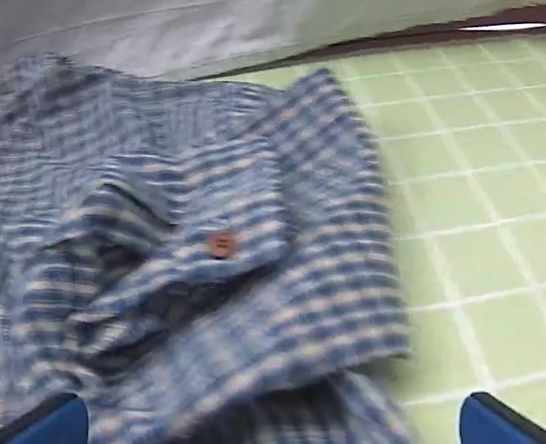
Q: Camera distance of pixel (58, 371)?
A: I'd estimate 8.1 inches.
Q: How far is pixel (224, 428) away from pixel (75, 33)?
A: Roughly 15.0 inches.
Q: What distance separates pixel (224, 428) from the camera?
A: 7.9 inches, roughly.
Q: Say the depth of pixel (75, 33).
A: Pixel (75, 33) sits about 18.0 inches away.
Q: Distance, pixel (58, 371) to pixel (24, 333)?
A: Roughly 0.8 inches.
Q: What's the depth to pixel (44, 130)?
A: I'd estimate 16.0 inches.
Q: In this picture, how far from the camera is pixel (172, 47)?
A: It's about 18.0 inches away.
